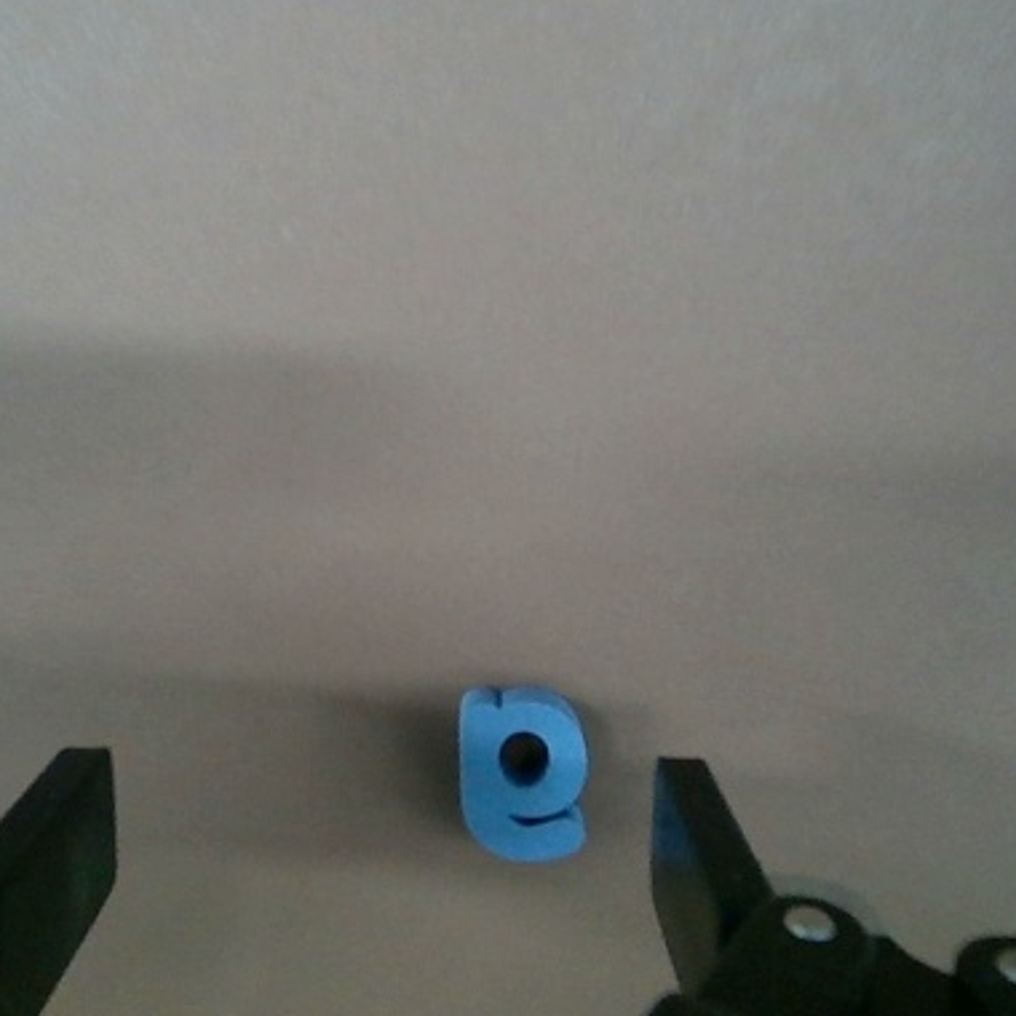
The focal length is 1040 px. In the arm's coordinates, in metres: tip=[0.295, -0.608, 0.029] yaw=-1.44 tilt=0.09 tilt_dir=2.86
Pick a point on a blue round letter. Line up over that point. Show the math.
Blue round letter: pixel (520, 774)
Where the gripper would land: (402, 715)
Error right in the picture: about 0.023 m
Error up in the picture: about -0.010 m
Picture right, in the arm's axes = (cos(yaw), sin(yaw)) = (cos(-1.44), sin(-1.44)) = (0.130, -0.991)
Picture up, in the arm's axes = (-sin(yaw), cos(yaw)) = (0.991, 0.130)
Move = error right * picture right + error up * picture up = 0.023 * (0.130, -0.991) + (-0.010) * (0.991, 0.130) = (-0.007, -0.024) m
Goal = tip + move = (0.295, -0.608) + (-0.007, -0.024) = (0.288, -0.632) m
Length of the move = sqrt((-0.007)^2 + (-0.024)^2) = 0.025 m
Lined up before moving (within 0.02 m)? 0.025 >= 0.02, so no
